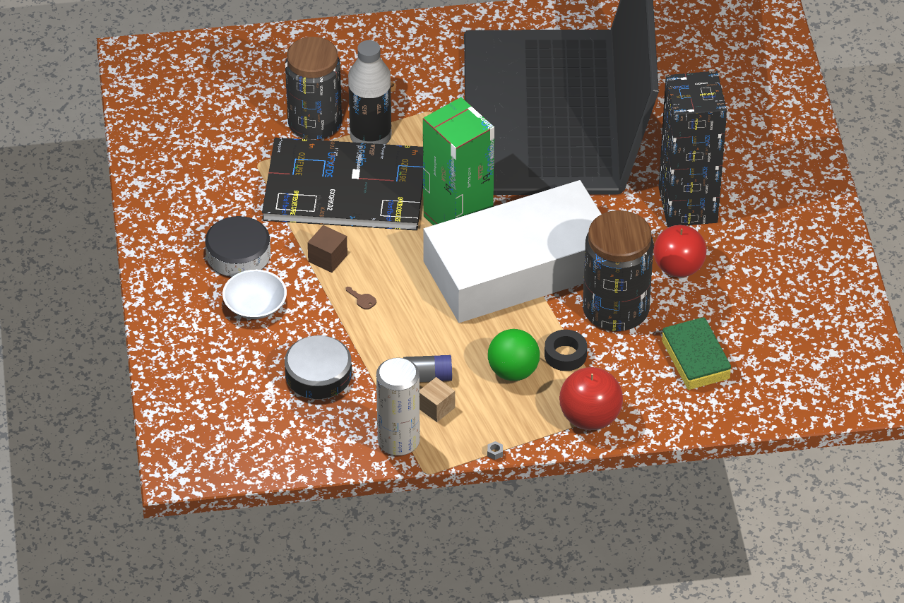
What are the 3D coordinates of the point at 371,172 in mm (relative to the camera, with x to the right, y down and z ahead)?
(-108, -173, 4811)

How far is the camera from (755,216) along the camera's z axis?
4.781 m

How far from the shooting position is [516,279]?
182.52 inches

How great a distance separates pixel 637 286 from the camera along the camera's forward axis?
180.39 inches

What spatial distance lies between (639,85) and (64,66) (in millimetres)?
1576

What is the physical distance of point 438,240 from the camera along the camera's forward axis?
466.0 cm

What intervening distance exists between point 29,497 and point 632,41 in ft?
4.060

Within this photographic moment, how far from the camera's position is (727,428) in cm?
453.5

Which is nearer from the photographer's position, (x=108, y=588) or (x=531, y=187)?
(x=531, y=187)

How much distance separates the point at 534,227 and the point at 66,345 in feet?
3.915

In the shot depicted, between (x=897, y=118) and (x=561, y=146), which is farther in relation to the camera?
(x=897, y=118)

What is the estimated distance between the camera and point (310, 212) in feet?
15.622

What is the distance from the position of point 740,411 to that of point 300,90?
75.1 cm

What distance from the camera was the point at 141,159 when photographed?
4850mm

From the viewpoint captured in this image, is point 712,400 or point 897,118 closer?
point 712,400

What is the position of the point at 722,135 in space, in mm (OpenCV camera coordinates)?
(350, -215, 4649)

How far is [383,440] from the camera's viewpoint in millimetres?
4487
